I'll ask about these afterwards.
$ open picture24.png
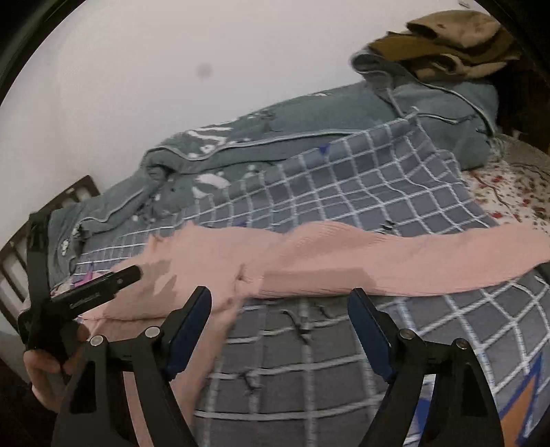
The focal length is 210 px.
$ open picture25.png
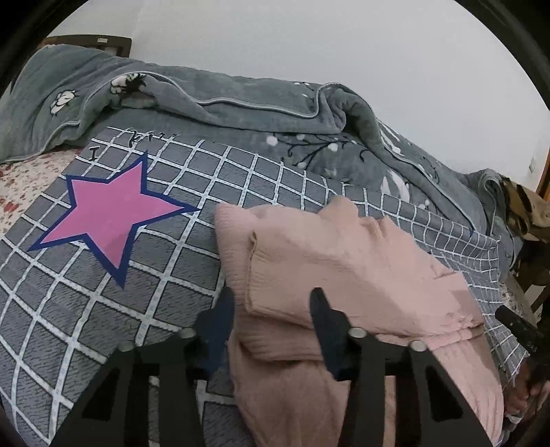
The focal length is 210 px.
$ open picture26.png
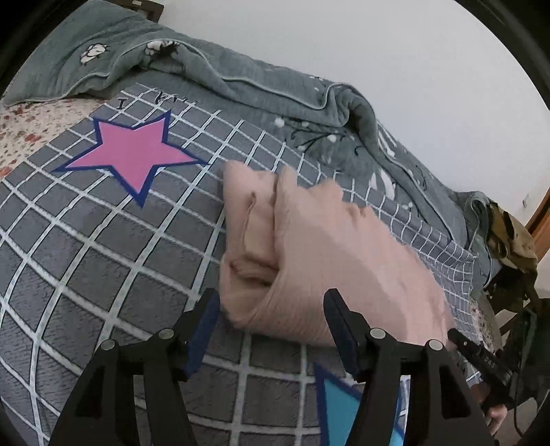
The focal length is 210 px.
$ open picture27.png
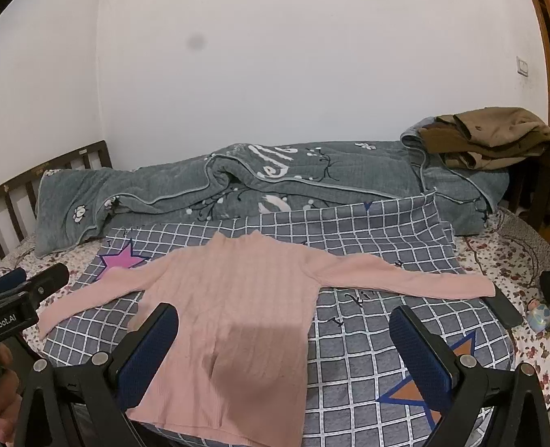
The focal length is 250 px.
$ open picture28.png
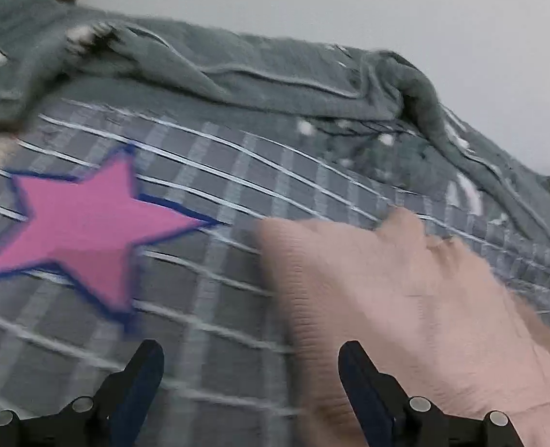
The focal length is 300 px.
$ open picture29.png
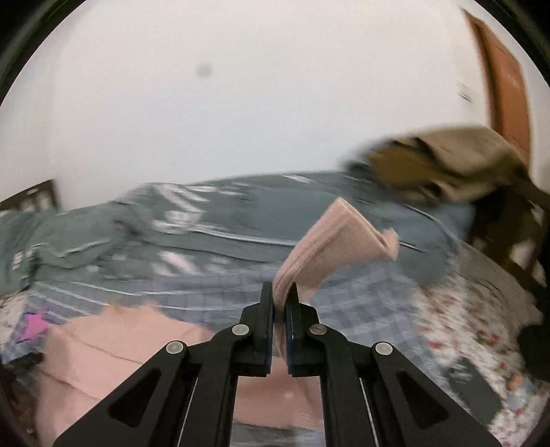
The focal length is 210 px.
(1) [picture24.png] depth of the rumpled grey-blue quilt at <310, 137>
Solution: Roughly 38.3cm
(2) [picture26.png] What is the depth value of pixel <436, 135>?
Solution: Roughly 62.1cm
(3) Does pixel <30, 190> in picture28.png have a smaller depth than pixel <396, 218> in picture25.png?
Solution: Yes
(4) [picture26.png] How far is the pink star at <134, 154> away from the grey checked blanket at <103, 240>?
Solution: Roughly 12.6cm
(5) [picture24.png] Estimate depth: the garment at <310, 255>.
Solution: Roughly 22.4cm
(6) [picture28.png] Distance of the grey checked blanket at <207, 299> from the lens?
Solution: Roughly 15.7cm
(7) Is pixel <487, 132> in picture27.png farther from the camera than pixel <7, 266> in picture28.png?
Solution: Yes
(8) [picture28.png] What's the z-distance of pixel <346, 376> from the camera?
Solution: Roughly 9.7cm
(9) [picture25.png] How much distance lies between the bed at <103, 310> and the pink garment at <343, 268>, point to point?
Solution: Roughly 18.5cm
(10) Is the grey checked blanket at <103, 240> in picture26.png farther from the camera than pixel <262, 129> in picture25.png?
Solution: No
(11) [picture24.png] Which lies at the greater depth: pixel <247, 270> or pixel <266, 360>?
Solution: Pixel <247, 270>
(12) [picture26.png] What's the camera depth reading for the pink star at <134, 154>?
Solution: Roughly 18.7cm
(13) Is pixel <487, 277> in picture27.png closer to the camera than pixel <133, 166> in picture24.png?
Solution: Yes
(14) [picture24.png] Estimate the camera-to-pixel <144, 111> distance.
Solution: Roughly 70.9cm
